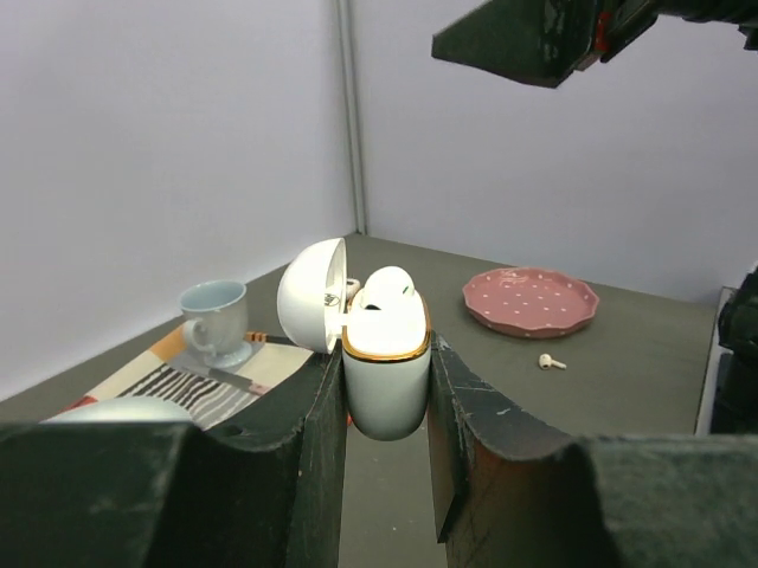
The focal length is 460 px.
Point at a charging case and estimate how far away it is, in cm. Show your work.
Position in the image: (385, 342)
Edges: (304, 250), (425, 409)
Size in pixels = √((425 - 304)² + (409 - 250)²) = 200 px
Physical size ≈ 5.2 cm
Distance = focal length · physical size / size in pixels = 460 · 5.2 / 200 = 12.0 cm
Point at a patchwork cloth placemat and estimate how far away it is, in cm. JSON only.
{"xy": [211, 401], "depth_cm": 54.6}
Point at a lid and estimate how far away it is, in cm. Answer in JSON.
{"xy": [312, 295], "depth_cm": 11.0}
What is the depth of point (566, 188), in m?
0.80
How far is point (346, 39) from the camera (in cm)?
93.9
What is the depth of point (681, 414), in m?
0.49
